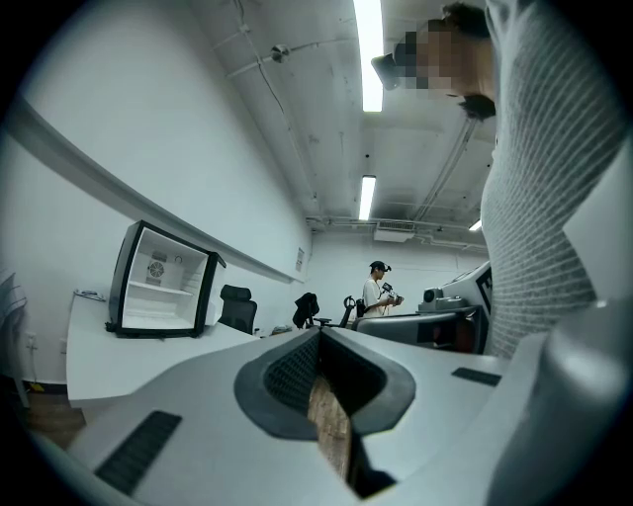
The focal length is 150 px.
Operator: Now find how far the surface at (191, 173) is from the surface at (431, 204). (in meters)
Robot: approx 4.257 m
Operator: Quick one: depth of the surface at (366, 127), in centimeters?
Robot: It's roughly 181.7 cm from the lens.
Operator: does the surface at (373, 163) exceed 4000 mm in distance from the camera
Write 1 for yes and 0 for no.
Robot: 0
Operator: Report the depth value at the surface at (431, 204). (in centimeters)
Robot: Maybe 289.0 cm.
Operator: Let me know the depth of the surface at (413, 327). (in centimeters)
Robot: The depth is 12.3 cm.
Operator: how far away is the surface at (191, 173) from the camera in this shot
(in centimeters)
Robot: That's 102.6 cm.
